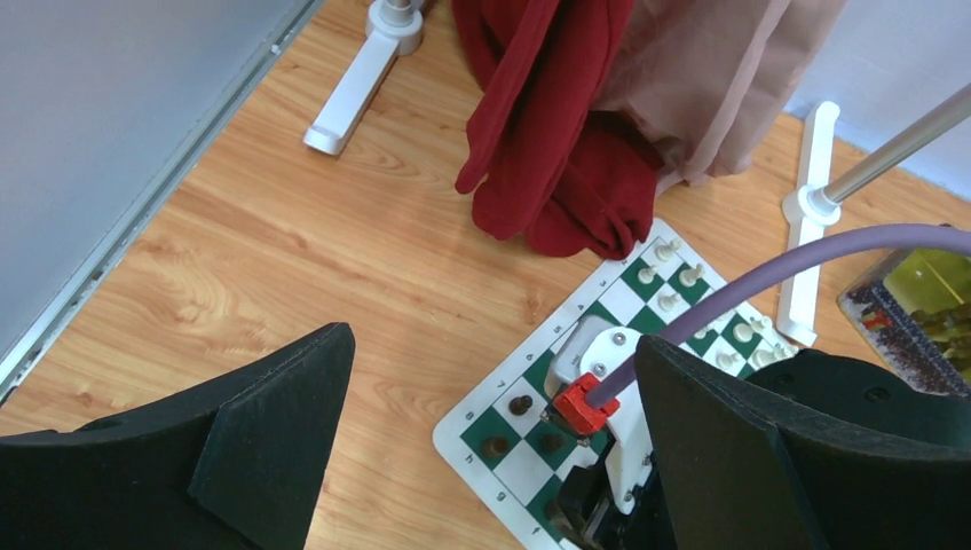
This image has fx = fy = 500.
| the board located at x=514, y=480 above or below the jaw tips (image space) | below |
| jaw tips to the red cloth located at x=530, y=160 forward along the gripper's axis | 0.171 m |
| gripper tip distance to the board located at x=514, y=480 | 0.278 m |
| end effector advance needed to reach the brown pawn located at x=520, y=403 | 0.102 m |
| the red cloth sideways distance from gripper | right: 0.020 m |
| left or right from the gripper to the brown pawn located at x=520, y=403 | right |
